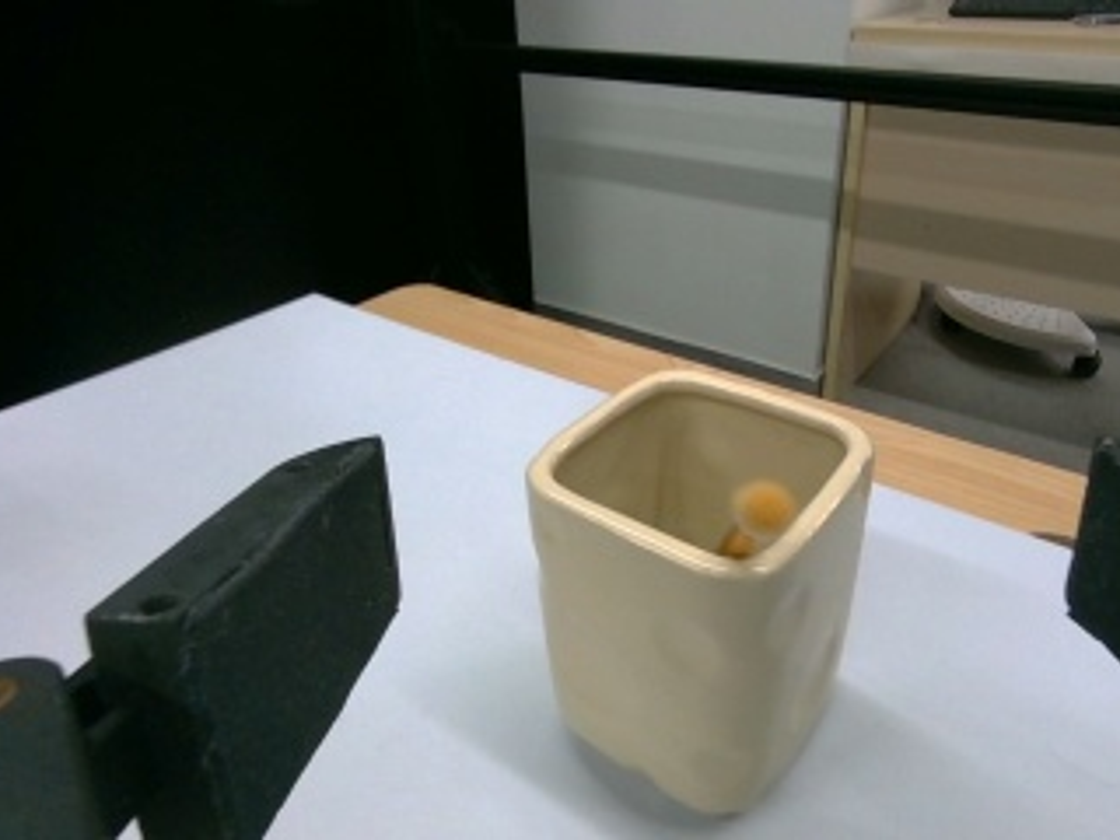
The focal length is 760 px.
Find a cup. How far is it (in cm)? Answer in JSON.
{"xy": [691, 635], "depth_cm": 18.6}
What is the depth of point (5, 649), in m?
0.293
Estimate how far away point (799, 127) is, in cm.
135.0
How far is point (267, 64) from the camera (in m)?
1.249
